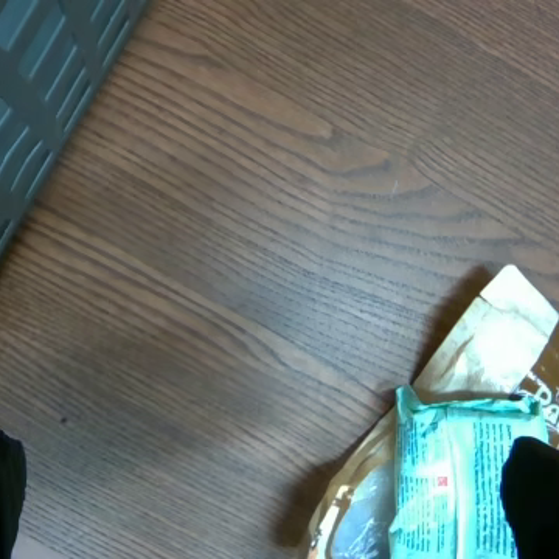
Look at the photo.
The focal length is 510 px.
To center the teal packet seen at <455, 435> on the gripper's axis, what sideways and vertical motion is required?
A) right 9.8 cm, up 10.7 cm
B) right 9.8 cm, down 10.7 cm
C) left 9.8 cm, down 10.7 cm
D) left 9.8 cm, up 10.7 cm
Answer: B
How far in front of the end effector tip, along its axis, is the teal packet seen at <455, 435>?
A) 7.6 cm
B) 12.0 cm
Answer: B
